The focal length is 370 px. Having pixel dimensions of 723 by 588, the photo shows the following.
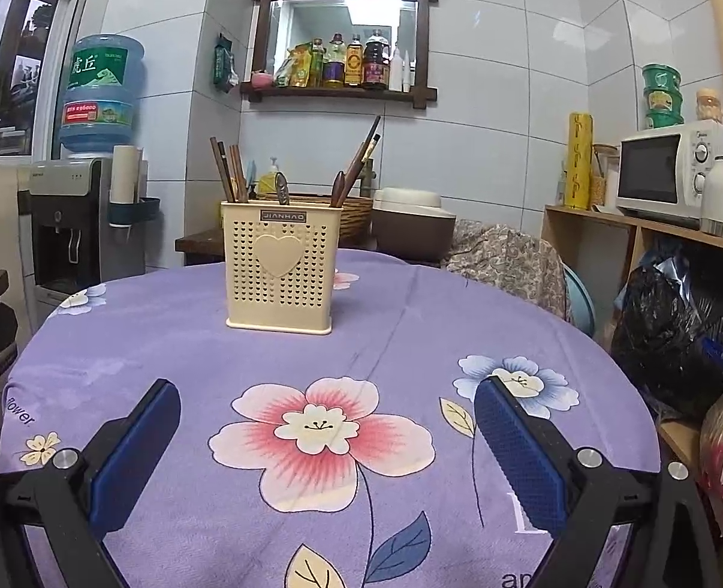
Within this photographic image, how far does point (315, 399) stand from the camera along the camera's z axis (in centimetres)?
31.4

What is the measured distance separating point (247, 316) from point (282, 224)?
0.407ft

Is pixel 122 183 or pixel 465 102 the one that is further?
pixel 465 102

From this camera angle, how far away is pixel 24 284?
2.737 ft

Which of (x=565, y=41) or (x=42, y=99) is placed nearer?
(x=42, y=99)

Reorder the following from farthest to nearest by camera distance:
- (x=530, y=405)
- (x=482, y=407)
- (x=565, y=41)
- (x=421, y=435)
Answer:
(x=565, y=41), (x=530, y=405), (x=421, y=435), (x=482, y=407)

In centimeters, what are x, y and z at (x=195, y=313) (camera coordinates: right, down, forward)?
(-22.4, 2.8, 46.6)

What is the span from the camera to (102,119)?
31.25 inches

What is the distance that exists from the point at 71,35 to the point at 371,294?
1385 mm

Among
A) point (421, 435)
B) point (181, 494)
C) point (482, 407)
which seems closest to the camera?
point (482, 407)

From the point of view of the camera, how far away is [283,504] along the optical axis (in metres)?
0.20

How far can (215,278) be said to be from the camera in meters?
0.62

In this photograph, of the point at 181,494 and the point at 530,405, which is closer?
the point at 181,494

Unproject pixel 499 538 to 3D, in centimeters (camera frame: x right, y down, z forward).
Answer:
(8.6, 14.7, 17.6)

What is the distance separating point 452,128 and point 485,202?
1.038 feet

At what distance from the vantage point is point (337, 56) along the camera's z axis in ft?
3.91

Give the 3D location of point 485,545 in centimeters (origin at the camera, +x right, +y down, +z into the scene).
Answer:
(7.6, 14.7, 17.1)

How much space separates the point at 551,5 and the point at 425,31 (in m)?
0.65

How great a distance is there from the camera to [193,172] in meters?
1.07

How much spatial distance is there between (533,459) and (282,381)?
0.29 meters

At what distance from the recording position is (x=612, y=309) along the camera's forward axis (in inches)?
42.24

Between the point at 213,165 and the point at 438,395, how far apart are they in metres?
1.19

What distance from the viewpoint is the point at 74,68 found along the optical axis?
70.1 cm
